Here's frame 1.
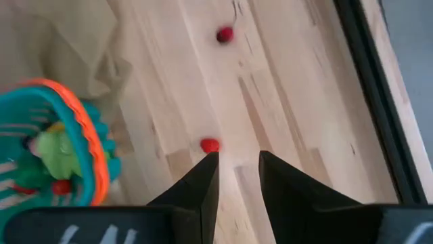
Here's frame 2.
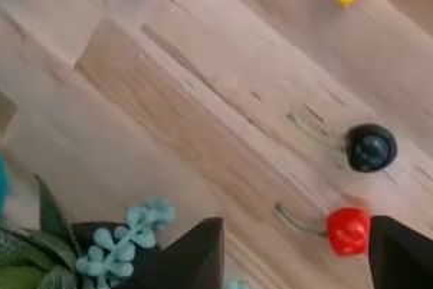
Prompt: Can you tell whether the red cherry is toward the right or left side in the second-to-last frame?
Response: left

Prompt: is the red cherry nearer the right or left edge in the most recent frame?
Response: right

